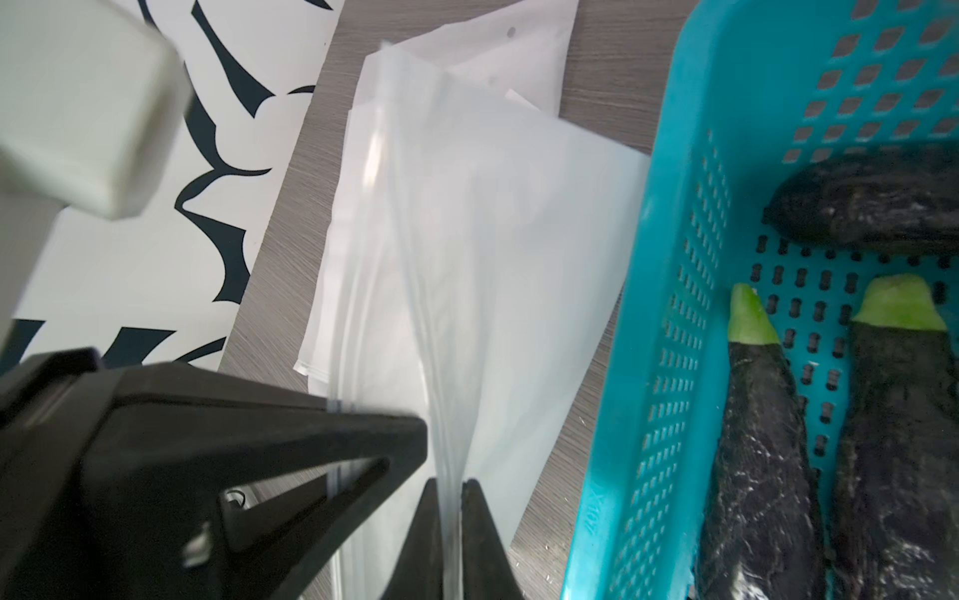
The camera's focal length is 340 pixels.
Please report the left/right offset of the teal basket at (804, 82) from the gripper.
139 mm right
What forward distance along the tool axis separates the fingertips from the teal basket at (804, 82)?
98 mm
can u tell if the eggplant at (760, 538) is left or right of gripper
right
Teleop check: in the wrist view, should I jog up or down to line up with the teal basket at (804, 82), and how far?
102 mm up
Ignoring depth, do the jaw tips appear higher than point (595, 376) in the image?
no
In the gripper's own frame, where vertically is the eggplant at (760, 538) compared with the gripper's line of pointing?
58 mm down
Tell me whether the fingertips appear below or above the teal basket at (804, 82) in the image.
below
